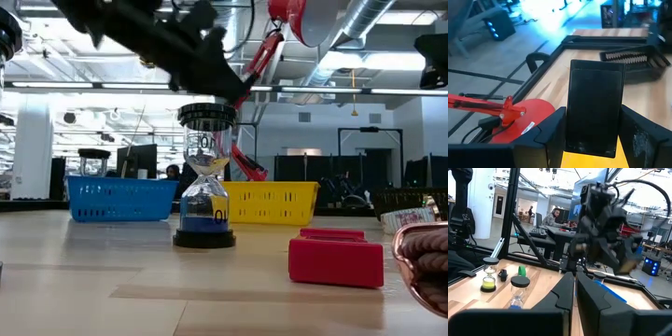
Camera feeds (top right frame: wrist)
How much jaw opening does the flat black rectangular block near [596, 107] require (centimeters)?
Approximately 3.2 centimeters.

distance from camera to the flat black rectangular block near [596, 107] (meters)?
Approximately 0.093 meters.

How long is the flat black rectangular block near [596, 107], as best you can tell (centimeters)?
Approximately 5.9 centimeters.

